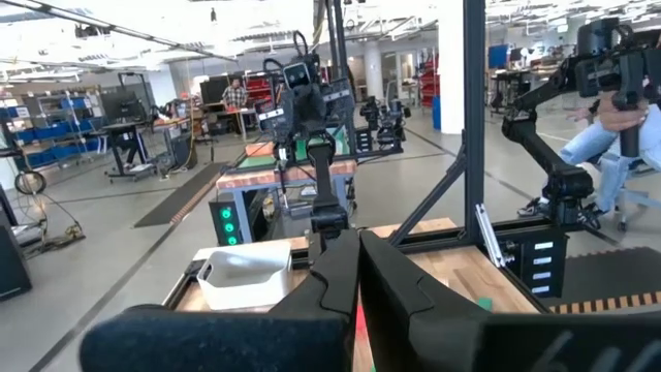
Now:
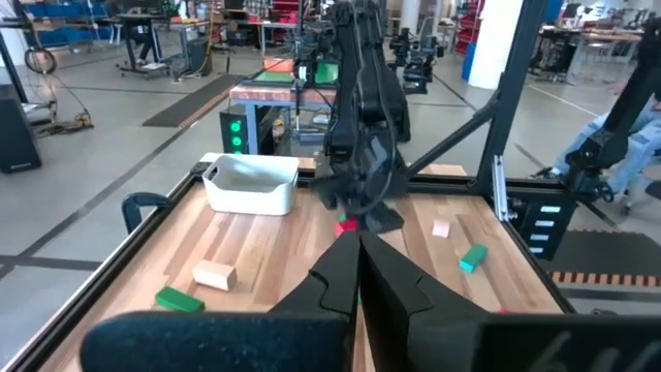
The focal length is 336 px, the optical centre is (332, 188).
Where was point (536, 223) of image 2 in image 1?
[534, 262]
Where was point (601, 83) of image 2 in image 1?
[562, 110]
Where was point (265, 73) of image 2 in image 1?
[248, 159]
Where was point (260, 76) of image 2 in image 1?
[244, 163]
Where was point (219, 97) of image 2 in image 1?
[207, 187]
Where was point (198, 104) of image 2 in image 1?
[188, 197]
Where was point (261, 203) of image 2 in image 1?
[258, 293]
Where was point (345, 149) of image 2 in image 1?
[333, 224]
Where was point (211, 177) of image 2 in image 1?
[205, 275]
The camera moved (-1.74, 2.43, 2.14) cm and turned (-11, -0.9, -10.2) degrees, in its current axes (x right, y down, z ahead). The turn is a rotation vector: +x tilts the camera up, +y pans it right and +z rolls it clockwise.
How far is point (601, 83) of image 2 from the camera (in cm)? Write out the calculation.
In image 1: (562, 110)
Lens distortion: small
Corrected for the turn = (562, 110) rotated by (11, 0.9, 10.2) degrees = (599, 84)
Disparity in x = 599 - 601 = -2 px, too small to triangulate
Depth by eye ≈ 501.6 cm
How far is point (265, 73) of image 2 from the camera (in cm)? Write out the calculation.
In image 1: (248, 159)
Lens distortion: small
Corrected for the turn = (248, 159) rotated by (11, 0.9, 10.2) degrees = (263, 78)
Disparity in y = 78 - 73 = 5 px, too small to triangulate
Depth by eye ≈ 212.5 cm
